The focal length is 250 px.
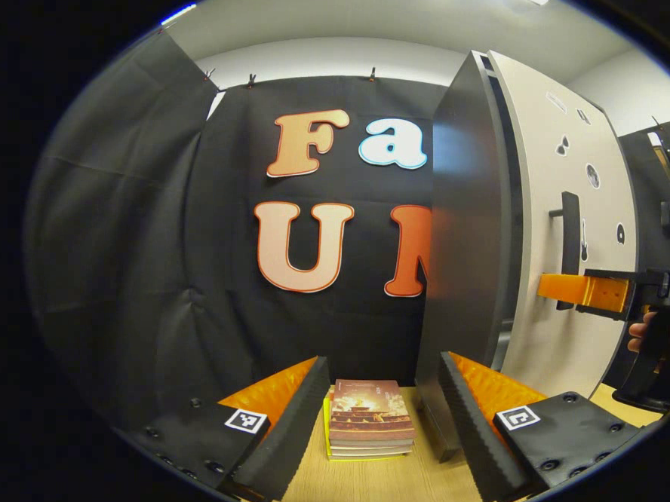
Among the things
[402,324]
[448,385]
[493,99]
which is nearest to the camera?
[448,385]

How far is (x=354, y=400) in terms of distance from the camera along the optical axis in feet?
1.516

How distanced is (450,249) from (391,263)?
0.266m

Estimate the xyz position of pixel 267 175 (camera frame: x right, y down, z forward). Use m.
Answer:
(-0.235, -0.283, 0.754)

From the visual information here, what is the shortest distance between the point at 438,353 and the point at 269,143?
87.2cm

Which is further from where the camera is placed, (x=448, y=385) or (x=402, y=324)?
(x=402, y=324)

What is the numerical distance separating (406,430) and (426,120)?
1037 millimetres

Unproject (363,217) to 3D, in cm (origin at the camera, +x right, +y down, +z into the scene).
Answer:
(8.1, -11.1, 69.0)

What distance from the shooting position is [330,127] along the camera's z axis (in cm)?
74.1

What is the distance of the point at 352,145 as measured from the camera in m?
0.727

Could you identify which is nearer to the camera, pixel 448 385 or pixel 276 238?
pixel 448 385

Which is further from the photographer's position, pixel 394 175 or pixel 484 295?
pixel 394 175

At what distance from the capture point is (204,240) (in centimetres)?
75.4

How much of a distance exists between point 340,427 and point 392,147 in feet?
2.914

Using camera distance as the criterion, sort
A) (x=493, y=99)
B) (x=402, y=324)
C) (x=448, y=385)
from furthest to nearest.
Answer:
(x=402, y=324) → (x=493, y=99) → (x=448, y=385)

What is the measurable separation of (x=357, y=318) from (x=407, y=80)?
1.041 metres

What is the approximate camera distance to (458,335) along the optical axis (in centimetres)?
33.6

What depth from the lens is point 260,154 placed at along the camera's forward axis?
0.763m

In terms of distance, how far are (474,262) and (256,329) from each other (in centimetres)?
72.1

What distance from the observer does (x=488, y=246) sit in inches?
10.61

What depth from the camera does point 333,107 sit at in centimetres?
75.0

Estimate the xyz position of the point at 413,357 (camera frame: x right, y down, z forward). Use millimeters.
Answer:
(233, 387, 665)

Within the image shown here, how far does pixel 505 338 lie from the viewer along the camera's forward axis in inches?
8.91
